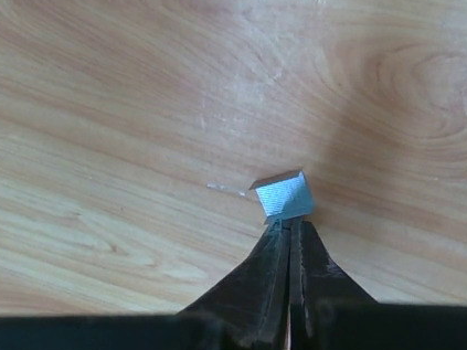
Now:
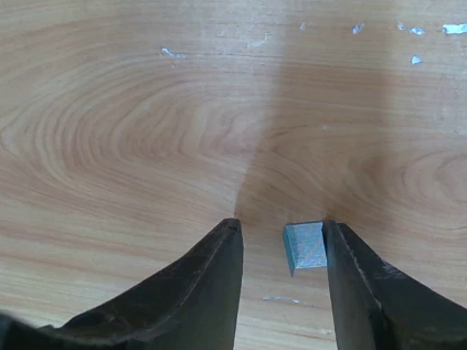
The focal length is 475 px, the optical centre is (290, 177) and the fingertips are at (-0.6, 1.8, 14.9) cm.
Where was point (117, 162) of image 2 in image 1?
[69, 2]
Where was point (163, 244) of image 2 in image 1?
[109, 107]
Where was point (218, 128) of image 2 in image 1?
out of view
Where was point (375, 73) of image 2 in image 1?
out of view
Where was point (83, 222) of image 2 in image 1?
[25, 68]
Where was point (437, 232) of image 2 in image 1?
[403, 138]
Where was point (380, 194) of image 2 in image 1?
[349, 84]
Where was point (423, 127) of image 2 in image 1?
[409, 12]
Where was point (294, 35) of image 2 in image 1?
out of view
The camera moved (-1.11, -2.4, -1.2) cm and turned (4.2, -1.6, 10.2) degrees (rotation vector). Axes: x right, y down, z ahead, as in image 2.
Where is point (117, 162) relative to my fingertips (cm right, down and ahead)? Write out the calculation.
In image 1: (69, 2)
Lens distortion: small
Without the rotation = (69, 2) rotated by (-4.2, 1.6, -10.2) degrees = (66, 81)
Shift in y = 81 − 162 = -81 px
Pixels from centre = 81 − 177 = -96 px
Depth = (focal length × move down − pixels from centre × move ahead) ÷ shift = (475 × (-2.4) − (-96) × (-1.2)) ÷ (-81) = (-1140 − 115.2) ÷ (-81) = -1255.2 ÷ (-81) = 15.5 cm
Right of the camera = (x − centre x) × depth ÷ focal length = (117 − 290) × 15.5 ÷ 475 = -5.6 cm
Down from the camera = (y − centre y) × depth ÷ focal length = (162 − 177) × 15.5 ÷ 475 = -0.5 cm
From the fingertips = (right, down, depth) − fingertips = (-5.6, -0.5, 15.5) − (-0.6, 1.8, 14.9) = (-5.0, -2.3, 0.6) cm
Would closing now pinch that exact spot? no
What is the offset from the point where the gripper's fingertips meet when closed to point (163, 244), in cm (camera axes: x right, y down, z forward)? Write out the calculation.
In image 1: (109, 107)
Lens distortion: small
Without the rotation = (109, 107) rotated by (-4.2, 1.6, -10.2) degrees = (119, 174)
Shift in y = 174 − 244 = -70 px
Pixels from centre = 174 − 177 = -3 px
Depth = (focal length × move down − pixels from centre × move ahead) ÷ shift = (475 × (-2.4) − (-3) × (-1.2)) ÷ (-70) = (-1140 − 3.6) ÷ (-70) = -1143.6 ÷ (-70) = 16.3 cm
Right of the camera = (x − centre x) × depth ÷ focal length = (163 − 290) × 16.3 ÷ 475 = -4.4 cm
Down from the camera = (y − centre y) × depth ÷ focal length = (244 − 177) × 16.3 ÷ 475 = 2.3 cm
From the fingertips = (right, down, depth) − fingertips = (-4.4, 2.3, 16.3) − (-0.6, 1.8, 14.9) = (-3.8, 0.5, 1.4) cm
Would closing now pinch that exact spot? maybe
